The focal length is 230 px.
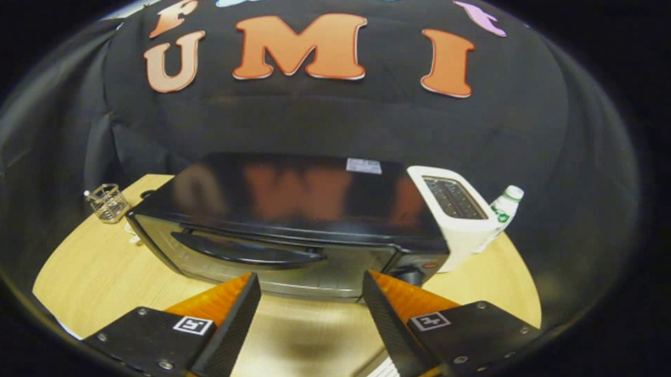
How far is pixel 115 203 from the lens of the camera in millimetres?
473

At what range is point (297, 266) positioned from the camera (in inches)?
7.86

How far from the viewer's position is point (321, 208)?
10.07 inches

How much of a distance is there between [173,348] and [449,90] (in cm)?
78.9

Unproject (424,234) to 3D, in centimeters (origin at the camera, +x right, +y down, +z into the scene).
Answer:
(9.4, 5.4, 22.3)

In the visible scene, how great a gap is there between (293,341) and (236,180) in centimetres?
28.3

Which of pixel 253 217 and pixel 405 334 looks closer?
pixel 405 334

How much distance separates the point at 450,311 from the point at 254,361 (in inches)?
11.52

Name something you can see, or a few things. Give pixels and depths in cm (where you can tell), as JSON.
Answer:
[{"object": "white toaster", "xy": [457, 210]}, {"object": "white bottle", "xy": [504, 207]}, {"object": "oven", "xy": [296, 217], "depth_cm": 23.6}, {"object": "small wire basket", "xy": [108, 202]}, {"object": "dark curved handle", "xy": [247, 250], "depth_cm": 20.0}, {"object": "small pale sticker", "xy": [364, 166]}]

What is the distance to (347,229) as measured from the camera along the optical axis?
224 mm

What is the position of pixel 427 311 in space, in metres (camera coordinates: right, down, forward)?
(0.046, 0.066, 0.088)

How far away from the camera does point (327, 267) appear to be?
234 millimetres

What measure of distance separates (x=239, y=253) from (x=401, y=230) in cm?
16.5

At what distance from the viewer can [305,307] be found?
0.307 metres

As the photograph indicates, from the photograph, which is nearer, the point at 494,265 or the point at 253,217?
the point at 253,217

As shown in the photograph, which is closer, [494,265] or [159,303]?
[159,303]

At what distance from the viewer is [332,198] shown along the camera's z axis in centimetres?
27.8

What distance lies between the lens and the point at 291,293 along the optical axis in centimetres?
29.5
